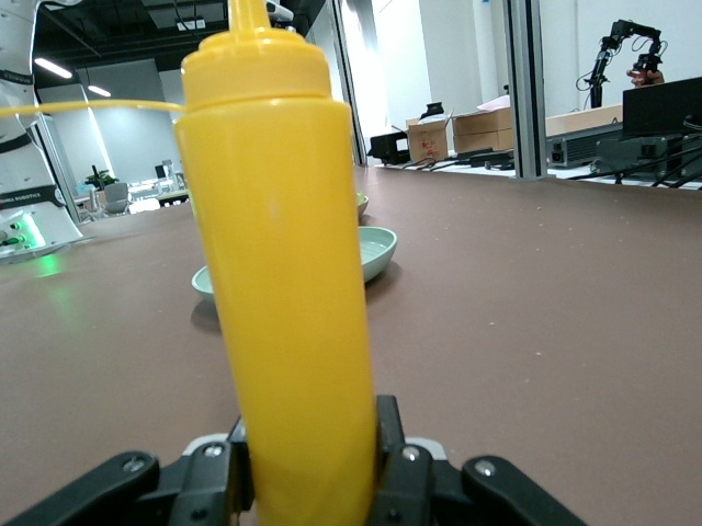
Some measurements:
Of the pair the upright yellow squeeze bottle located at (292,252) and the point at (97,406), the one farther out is the point at (97,406).
